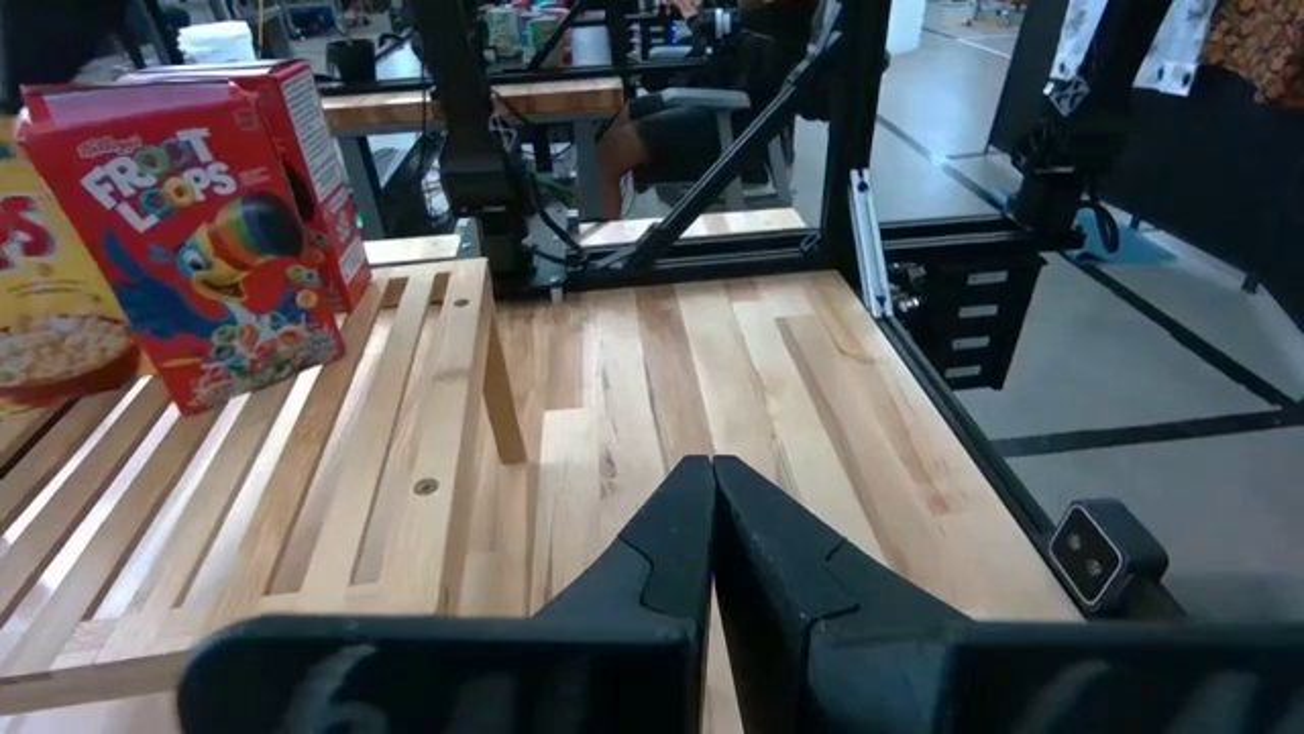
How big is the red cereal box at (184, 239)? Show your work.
True span ≈ 12.4 cm
Edge pixels: (124, 86), (243, 390)
Span in pixels = √((243 - 124)² + (390 - 86)²) = 326 px
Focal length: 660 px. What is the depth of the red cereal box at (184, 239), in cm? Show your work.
Depth = focal length · true span / span in pixels = 660 · 12.4 / 326 = 25.1 cm
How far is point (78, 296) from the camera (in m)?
0.281
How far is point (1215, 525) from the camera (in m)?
1.469
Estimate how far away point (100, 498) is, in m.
0.249
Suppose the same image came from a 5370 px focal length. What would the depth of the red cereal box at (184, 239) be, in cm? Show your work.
Depth = focal length · true span / span in pixels = 5370 · 12.4 / 326 = 204.3 cm
